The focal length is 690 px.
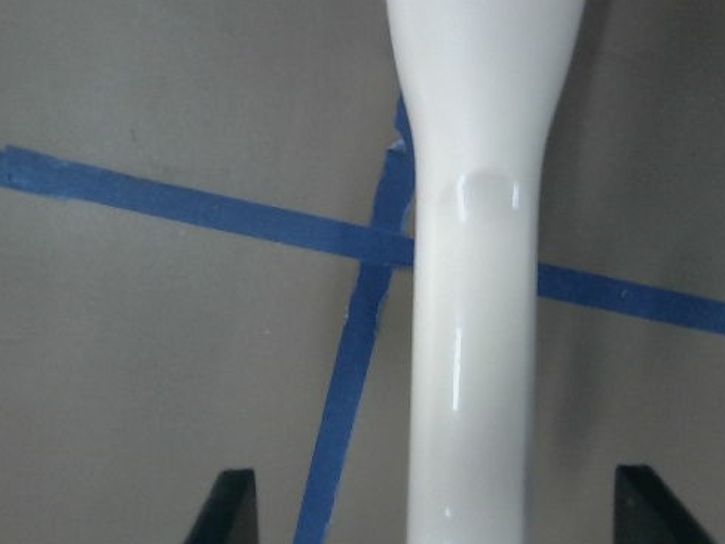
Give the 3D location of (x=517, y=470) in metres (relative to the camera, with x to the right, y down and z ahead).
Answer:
(0.028, 0.036, 0.127)

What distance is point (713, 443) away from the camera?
21.2cm

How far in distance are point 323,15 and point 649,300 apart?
4.70 inches

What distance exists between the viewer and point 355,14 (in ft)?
0.552

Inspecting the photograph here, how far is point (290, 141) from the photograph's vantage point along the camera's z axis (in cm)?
17.9

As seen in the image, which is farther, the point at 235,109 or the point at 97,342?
the point at 97,342

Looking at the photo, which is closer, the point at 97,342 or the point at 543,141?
the point at 543,141

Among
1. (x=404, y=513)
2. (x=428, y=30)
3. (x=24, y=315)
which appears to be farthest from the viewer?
(x=404, y=513)

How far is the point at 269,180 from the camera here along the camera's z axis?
0.183 m

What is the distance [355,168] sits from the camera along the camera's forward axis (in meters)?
0.181

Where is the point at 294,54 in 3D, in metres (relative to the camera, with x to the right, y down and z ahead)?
(-0.017, -0.055, 0.172)

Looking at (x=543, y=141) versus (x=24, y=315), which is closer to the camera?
(x=543, y=141)

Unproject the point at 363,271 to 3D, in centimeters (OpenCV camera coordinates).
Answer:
(0.0, 0.0, 19.1)

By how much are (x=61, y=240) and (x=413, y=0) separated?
12.1cm

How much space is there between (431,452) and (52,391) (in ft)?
0.425

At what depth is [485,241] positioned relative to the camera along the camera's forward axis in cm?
12.5

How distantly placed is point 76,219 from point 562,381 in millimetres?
144

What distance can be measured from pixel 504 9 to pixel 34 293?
14.9 cm

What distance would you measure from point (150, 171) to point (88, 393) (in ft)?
0.230

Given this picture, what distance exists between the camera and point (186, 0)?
16.8 centimetres

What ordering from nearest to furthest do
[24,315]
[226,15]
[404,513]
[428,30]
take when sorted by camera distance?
[428,30]
[226,15]
[24,315]
[404,513]

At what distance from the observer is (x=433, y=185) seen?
0.126 meters

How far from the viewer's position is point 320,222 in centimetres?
18.6
